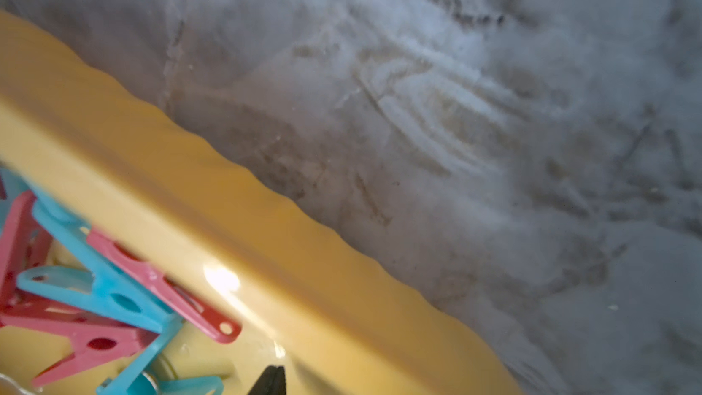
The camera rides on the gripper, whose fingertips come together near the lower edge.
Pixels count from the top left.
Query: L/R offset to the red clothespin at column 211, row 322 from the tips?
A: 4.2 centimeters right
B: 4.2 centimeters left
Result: B
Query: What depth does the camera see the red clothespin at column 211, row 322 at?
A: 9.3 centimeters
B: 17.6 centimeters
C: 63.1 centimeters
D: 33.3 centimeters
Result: A
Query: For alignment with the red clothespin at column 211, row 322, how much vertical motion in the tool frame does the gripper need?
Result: 1.8 centimeters up
